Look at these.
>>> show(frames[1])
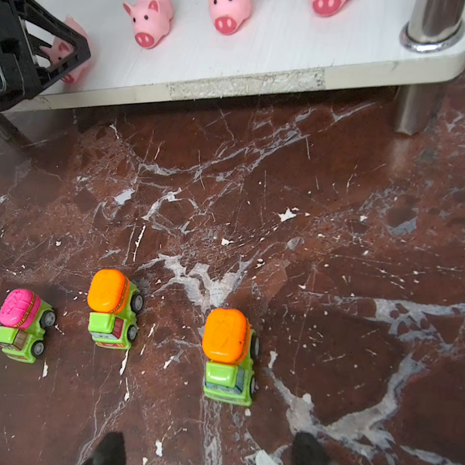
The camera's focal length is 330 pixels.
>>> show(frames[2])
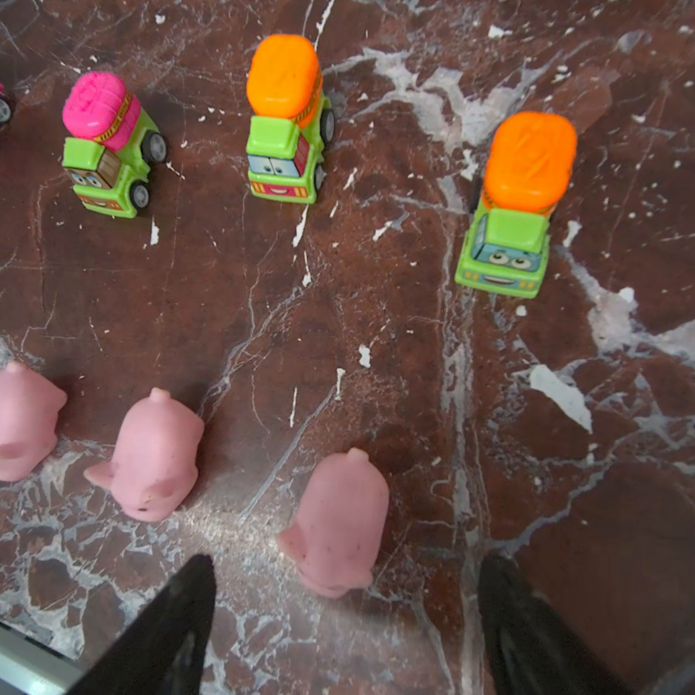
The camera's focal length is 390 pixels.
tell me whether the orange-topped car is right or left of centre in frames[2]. right
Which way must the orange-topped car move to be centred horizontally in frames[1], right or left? right
